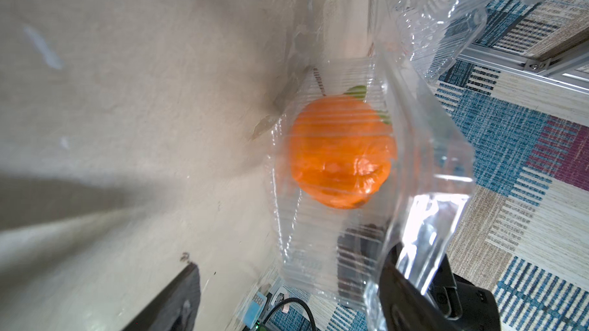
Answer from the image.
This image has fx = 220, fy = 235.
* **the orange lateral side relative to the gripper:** right
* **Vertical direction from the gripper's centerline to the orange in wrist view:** up
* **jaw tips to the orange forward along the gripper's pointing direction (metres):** 0.041
